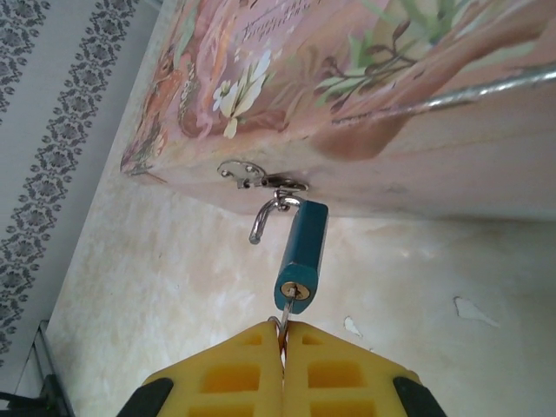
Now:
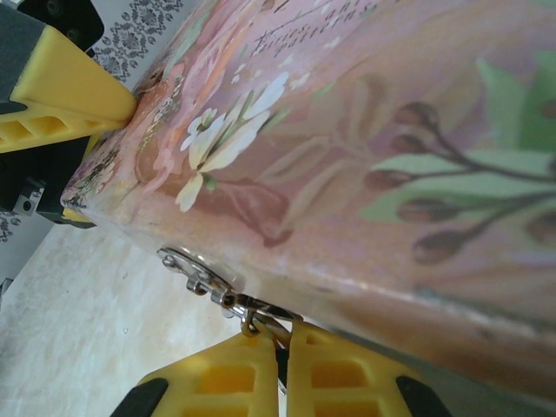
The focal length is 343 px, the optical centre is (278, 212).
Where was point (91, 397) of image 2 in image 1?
[167, 340]
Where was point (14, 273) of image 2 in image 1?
[48, 312]
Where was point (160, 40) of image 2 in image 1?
[115, 70]
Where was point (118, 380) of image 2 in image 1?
[185, 318]
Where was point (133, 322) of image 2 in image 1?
[181, 279]
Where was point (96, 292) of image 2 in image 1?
[139, 279]
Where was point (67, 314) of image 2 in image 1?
[119, 307]
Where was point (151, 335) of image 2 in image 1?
[199, 277]
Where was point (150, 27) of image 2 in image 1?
[104, 61]
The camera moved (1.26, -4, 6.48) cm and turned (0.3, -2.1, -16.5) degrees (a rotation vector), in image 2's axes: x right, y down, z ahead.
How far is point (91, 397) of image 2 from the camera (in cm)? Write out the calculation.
In image 1: (167, 340)
Lens distortion: small
Corrected for the turn = (167, 340) rotated by (-0.3, 2.1, 16.5) degrees = (149, 306)
Shift in y = 306 - 397 = -91 px
Pixels from centre = 306 - 212 = 94 px
Depth = (focal length · move down - pixels from centre · move ahead) / shift = (343 · (-4) - 94 · 6.48) / (-91) = (-1372 - 609.12) / (-91) = -1981.12 / (-91) = 21.8 cm
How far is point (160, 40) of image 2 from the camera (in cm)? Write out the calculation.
In image 1: (115, 70)
Lens distortion: small
Corrected for the turn = (115, 70) rotated by (-0.3, 2.1, 16.5) degrees = (176, 36)
Shift in x = 176 - 160 = 16 px
Pixels from centre = 176 - 278 = -102 px
Depth = (focal length · move right - pixels from centre · move ahead) / shift = (343 · 1.26 - (-102) · 6.48) / 16 = (432.18 - (-660.96)) / 16 = 1093.14 / 16 = 68.3 cm
